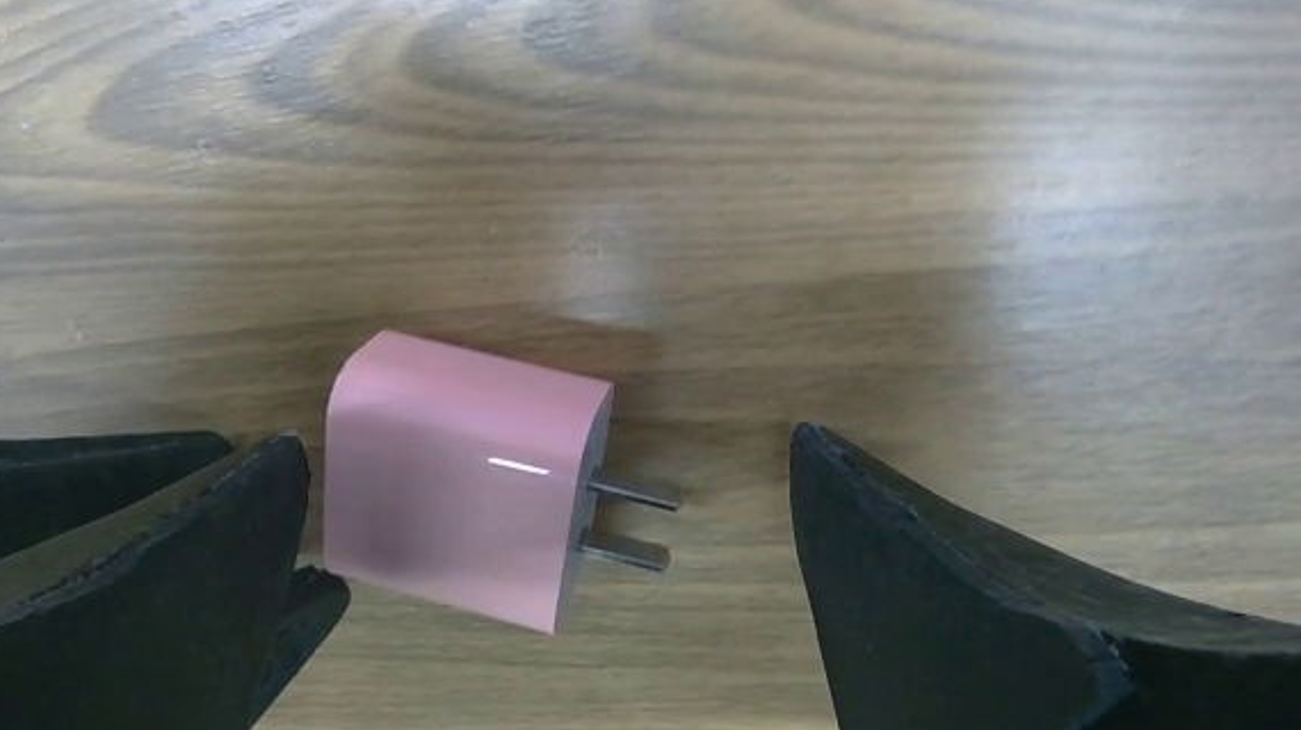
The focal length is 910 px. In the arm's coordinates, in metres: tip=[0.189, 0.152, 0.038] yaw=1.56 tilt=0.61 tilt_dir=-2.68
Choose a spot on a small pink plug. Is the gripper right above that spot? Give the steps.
Small pink plug: at (469, 509)
Spot straight below the gripper: (543, 453)
Error right in the image: about -0.008 m
Error up in the image: about -0.005 m
Image right, in the arm's axes = (cos(yaw), sin(yaw)) = (cos(1.56), sin(1.56)) = (0.011, 1.000)
Image up, in the arm's axes = (-sin(yaw), cos(yaw)) = (-1.000, 0.011)
Move = error right * image right + error up * image up = -0.008 * (0.011, 1.000) + (-0.005) * (-1.000, 0.011) = (0.005, -0.008) m
New position = tip + move = (0.189, 0.152) + (0.005, -0.008) = (0.194, 0.144) m
Length of the move = sqrt(0.005^2 + (-0.008)^2) = 0.009 m
Lined up (within 0.02 m)? 0.009 < 0.02, so yes
